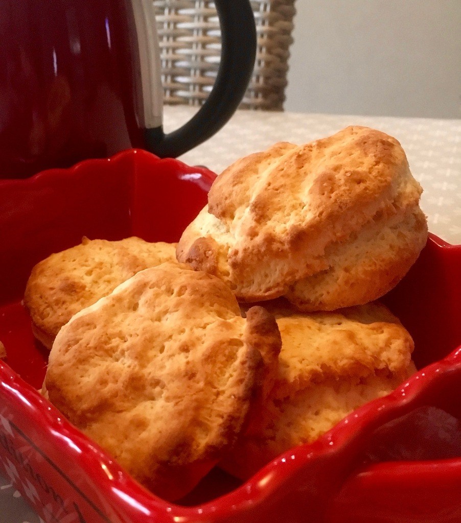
less depth (the golden brown biscuit near (313, 222) vs the point at (415, 407)): point at (415, 407)
straight-line distance the point at (392, 225) to the golden brown biscuit near (313, 222) (centimeters): 2.6
lens-to-point at (392, 225) distance (centimeters): 24.4
distance camera to the point at (26, 336) (centimeters): 31.6
distance between the point at (26, 336) and the point at (110, 346) (centimeters): 10.9
